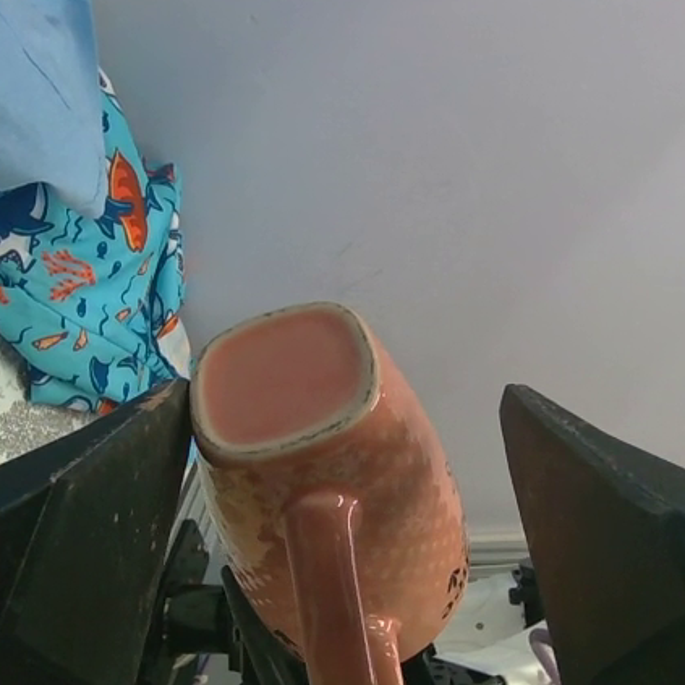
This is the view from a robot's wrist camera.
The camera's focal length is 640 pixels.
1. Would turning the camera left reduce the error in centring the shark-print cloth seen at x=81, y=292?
yes
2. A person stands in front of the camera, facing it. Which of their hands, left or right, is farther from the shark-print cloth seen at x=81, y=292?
left
